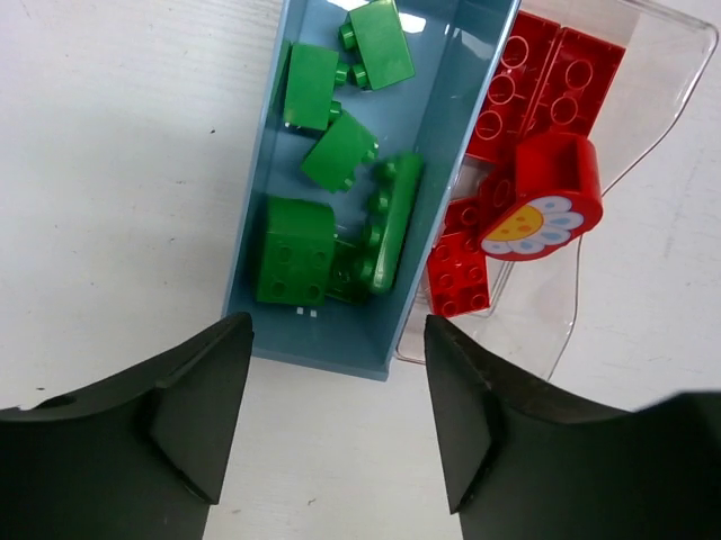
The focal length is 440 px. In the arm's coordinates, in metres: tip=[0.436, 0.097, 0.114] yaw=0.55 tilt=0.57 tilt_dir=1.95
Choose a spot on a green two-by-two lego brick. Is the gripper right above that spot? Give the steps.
Green two-by-two lego brick: at (317, 72)
Where the gripper would land: (327, 267)
Error right in the picture ≈ -0.003 m
Error up in the picture ≈ 0.084 m
Picture right, in the arm's axes = (cos(yaw), sin(yaw)) = (cos(0.55), sin(0.55)) = (0.853, 0.523)
Picture up, in the arm's axes = (-sin(yaw), cos(yaw)) = (-0.523, 0.853)
Move = error right × picture right + error up × picture up = -0.003 × (0.853, 0.523) + 0.084 × (-0.523, 0.853) = (-0.046, 0.070) m
Goal = tip + move = (0.436, 0.097) + (-0.046, 0.070) = (0.390, 0.167) m
Distance to move = √((-0.046)² + 0.070²) = 0.084 m
Lined up (within 0.02 m)? 0.084 ≥ 0.02, so no
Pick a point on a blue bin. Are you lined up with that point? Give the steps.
Blue bin: at (424, 115)
Where the gripper would land: (327, 267)
Error right in the picture ≈ 0.050 m
Error up in the picture ≈ 0.068 m
Picture right, in the arm's axes = (cos(yaw), sin(yaw)) = (cos(0.55), sin(0.55)) = (0.853, 0.523)
Picture up, in the arm's axes = (-sin(yaw), cos(yaw)) = (-0.523, 0.853)
Move = error right × picture right + error up × picture up = 0.050 × (0.853, 0.523) + 0.068 × (-0.523, 0.853) = (0.007, 0.084) m
Goal = tip + move = (0.436, 0.097) + (0.007, 0.084) = (0.443, 0.181) m
Distance to move = √(0.007² + 0.084²) = 0.084 m
Lined up (within 0.02 m)? 0.084 ≥ 0.02, so no
